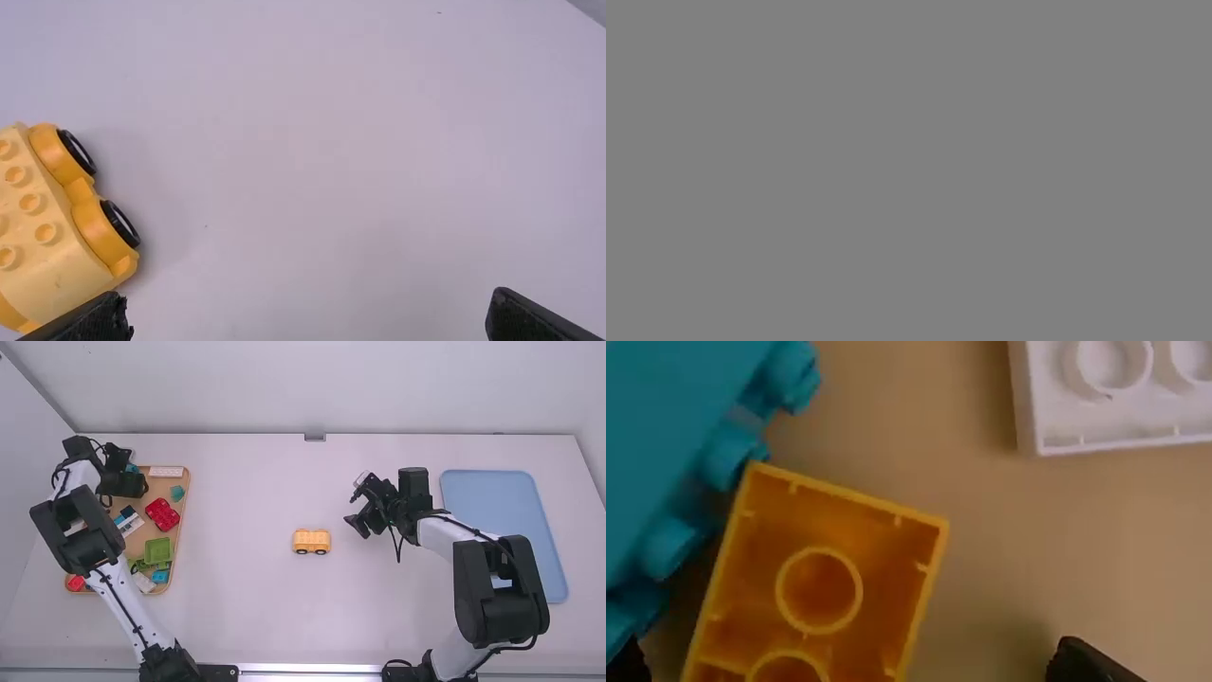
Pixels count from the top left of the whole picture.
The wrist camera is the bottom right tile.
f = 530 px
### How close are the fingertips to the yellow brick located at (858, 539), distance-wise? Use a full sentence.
The yellow brick located at (858, 539) is located 27mm from the end effector's fingertips.

